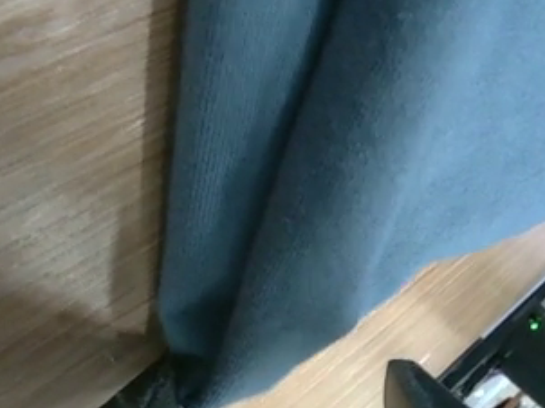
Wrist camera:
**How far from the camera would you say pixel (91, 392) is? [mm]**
132 mm

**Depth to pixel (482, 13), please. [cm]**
8.9 cm

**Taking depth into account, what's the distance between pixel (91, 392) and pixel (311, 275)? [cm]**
5.0 cm

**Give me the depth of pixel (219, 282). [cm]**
11.8 cm

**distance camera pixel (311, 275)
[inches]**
4.5 in

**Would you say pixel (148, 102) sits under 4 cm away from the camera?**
no

